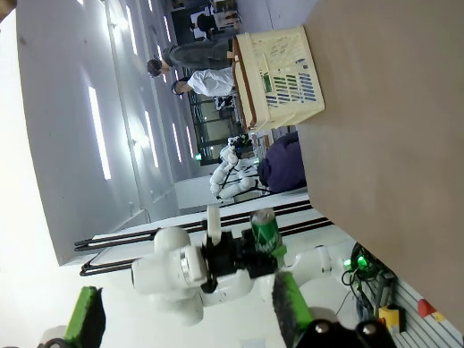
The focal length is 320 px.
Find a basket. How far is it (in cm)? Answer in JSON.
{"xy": [276, 76], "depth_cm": 82.3}
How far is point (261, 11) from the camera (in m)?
3.715
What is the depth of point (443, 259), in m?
0.359
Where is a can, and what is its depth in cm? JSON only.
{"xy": [262, 219], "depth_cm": 62.9}
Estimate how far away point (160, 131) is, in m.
5.445
